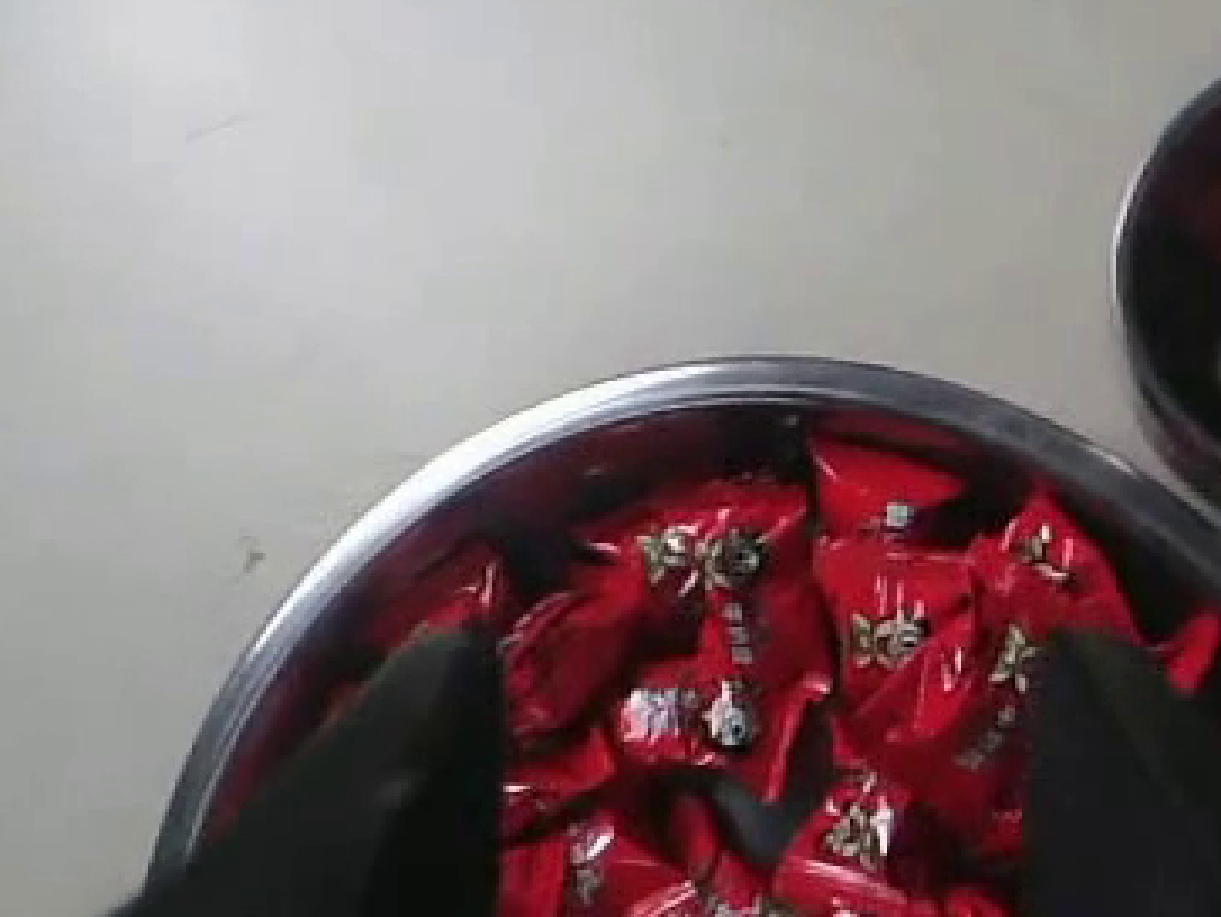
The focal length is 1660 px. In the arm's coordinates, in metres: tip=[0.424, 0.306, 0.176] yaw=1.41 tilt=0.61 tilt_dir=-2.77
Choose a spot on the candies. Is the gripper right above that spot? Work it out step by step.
Candies: at (780, 915)
Spot straight below the gripper: (1108, 651)
Offset right in the picture ≈ -0.055 m
Offset up in the picture ≈ -0.046 m
Picture right, in the arm's axes = (cos(yaw), sin(yaw)) = (cos(1.41), sin(1.41)) = (0.160, 0.987)
Picture up, in the arm's axes = (-sin(yaw), cos(yaw)) = (-0.987, 0.160)
Move = offset right × picture right + offset up × picture up = -0.055 × (0.160, 0.987) + (-0.046) × (-0.987, 0.160) = (0.037, -0.062) m
New position = tip + move = (0.424, 0.306) + (0.037, -0.062) = (0.461, 0.244) m
Distance to move = √(0.037² + (-0.062)²) = 0.072 m
Lined up (within 0.02 m)? 0.072 ≥ 0.02, so no
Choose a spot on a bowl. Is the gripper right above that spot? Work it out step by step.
Bowl: at (713, 389)
Spot straight below the gripper: (1108, 651)
Offset right in the picture ≈ -0.064 m
Offset up in the picture ≈ 0.044 m
Picture right, in the arm's axes = (cos(yaw), sin(yaw)) = (cos(1.41), sin(1.41)) = (0.160, 0.987)
Picture up, in the arm's axes = (-sin(yaw), cos(yaw)) = (-0.987, 0.160)
Move = offset right × picture right + offset up × picture up = -0.064 × (0.160, 0.987) + 0.044 × (-0.987, 0.160) = (-0.054, -0.056) m
New position = tip + move = (0.424, 0.306) + (-0.054, -0.056) = (0.370, 0.250) m
Distance to move = √((-0.054)² + (-0.056)²) = 0.078 m
Lined up (within 0.02 m)? 0.078 ≥ 0.02, so no
